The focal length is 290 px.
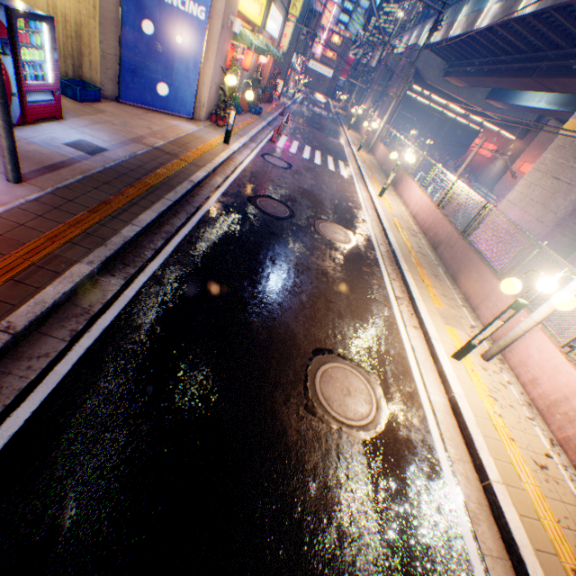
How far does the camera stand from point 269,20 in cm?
1720

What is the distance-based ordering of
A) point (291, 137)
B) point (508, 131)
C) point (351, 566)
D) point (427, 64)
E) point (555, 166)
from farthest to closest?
point (508, 131) > point (427, 64) > point (291, 137) > point (555, 166) > point (351, 566)

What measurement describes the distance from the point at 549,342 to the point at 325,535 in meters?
5.82

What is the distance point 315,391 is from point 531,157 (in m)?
44.6

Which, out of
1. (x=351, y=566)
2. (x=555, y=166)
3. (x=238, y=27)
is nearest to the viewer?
(x=351, y=566)

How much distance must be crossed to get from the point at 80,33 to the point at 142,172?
234 inches

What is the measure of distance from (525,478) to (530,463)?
17.0 inches

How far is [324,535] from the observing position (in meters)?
2.98

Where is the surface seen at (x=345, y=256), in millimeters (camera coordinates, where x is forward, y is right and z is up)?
(8094, 1606, 873)

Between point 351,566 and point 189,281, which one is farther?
point 189,281

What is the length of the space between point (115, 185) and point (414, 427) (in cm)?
723

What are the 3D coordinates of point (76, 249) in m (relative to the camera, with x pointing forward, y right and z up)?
(4.33, -3.19, 0.58)

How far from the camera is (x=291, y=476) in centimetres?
328

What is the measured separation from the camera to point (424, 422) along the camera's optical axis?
4625mm

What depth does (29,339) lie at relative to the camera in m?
3.31

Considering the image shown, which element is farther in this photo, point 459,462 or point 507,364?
point 507,364

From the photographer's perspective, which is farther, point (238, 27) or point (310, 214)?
point (238, 27)

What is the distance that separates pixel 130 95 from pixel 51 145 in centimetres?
507

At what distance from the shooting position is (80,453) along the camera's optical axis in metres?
2.74

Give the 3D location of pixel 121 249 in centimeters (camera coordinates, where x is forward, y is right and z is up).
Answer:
(478, -277, 63)

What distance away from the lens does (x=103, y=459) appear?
277cm

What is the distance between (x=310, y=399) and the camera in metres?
4.16

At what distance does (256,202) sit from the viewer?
339 inches
